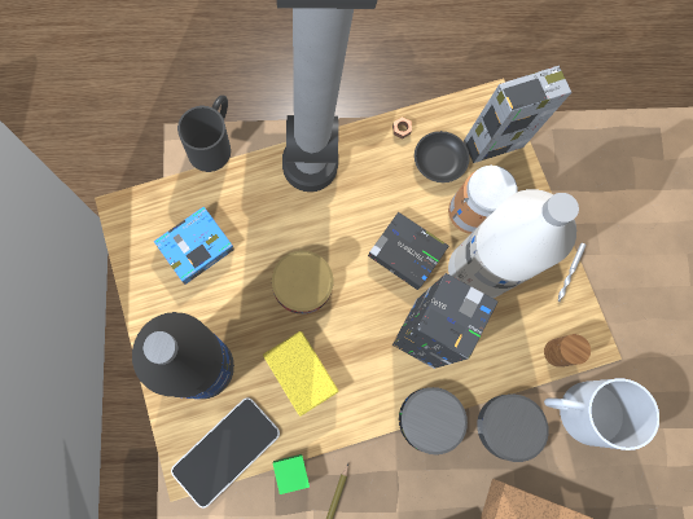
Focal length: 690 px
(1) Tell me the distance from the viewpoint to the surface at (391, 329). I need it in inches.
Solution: 38.0 inches.
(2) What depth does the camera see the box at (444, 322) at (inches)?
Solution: 30.5 inches.
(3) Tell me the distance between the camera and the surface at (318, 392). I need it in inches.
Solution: 35.6 inches.
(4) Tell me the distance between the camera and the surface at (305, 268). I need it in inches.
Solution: 37.0 inches.
